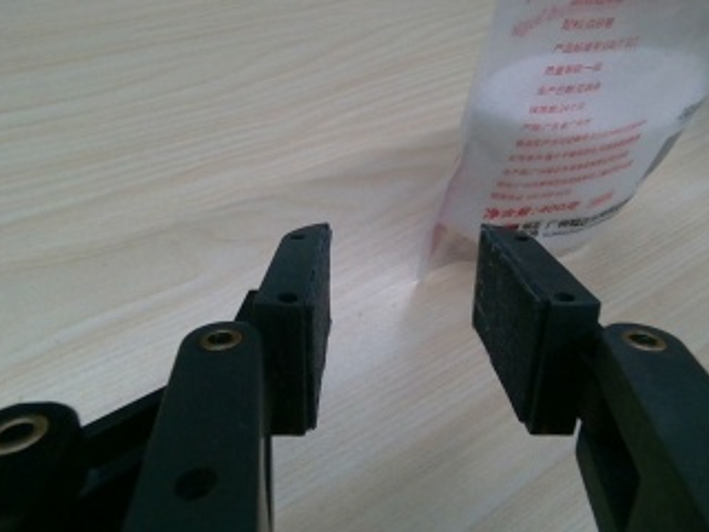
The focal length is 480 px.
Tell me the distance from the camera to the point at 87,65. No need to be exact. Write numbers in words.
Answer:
Twenty-seven centimetres
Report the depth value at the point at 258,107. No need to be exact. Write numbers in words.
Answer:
Twenty-six centimetres
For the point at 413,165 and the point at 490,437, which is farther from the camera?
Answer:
The point at 413,165
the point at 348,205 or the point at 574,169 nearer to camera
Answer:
The point at 574,169
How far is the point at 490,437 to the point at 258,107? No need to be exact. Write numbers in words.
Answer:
Twenty centimetres
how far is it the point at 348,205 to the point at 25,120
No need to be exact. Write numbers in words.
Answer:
Sixteen centimetres
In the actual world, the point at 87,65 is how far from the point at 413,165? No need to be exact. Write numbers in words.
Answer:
Nineteen centimetres
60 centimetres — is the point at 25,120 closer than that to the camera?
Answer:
Yes
